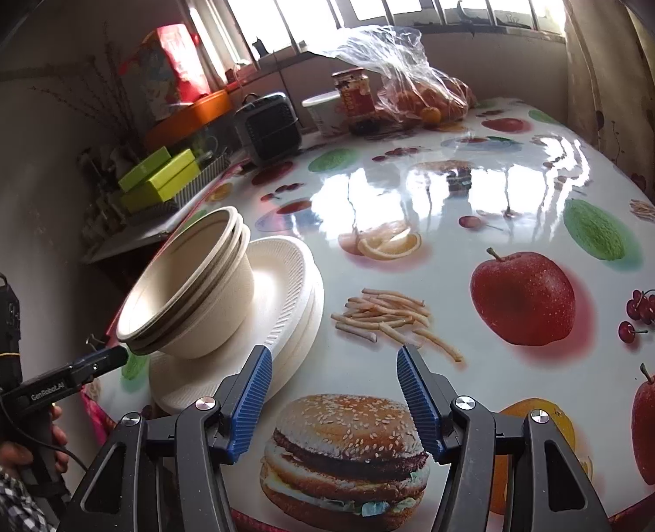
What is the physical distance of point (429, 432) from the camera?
0.067 meters

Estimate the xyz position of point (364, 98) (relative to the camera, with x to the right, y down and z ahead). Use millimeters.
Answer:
(67, -313, 427)

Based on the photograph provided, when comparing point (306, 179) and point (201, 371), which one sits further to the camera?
point (306, 179)

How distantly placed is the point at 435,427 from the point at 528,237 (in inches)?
7.62

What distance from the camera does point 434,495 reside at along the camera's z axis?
0.086m

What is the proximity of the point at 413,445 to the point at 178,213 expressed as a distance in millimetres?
617

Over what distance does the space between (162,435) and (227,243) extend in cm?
10.9

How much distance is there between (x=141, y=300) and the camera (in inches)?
7.62

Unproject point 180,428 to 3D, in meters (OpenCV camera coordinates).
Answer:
(-0.043, 0.046, 0.059)

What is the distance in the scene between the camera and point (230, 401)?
7.7cm

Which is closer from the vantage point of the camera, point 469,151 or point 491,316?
point 491,316

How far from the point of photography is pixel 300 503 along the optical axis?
0.336ft

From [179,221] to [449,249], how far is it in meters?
0.558

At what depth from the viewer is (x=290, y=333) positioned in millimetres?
156

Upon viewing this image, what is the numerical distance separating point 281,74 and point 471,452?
88.3 centimetres

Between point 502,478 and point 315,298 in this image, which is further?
point 315,298

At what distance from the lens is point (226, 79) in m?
0.700

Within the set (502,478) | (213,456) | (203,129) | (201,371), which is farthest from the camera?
(203,129)

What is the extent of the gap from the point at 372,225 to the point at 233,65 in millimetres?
847

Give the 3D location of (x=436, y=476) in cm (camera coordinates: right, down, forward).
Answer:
(5.4, 10.3, 9.4)

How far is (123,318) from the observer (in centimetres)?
16.3

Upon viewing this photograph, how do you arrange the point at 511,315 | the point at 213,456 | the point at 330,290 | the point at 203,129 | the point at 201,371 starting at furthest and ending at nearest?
the point at 203,129, the point at 330,290, the point at 201,371, the point at 511,315, the point at 213,456

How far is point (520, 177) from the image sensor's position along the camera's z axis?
0.238 metres
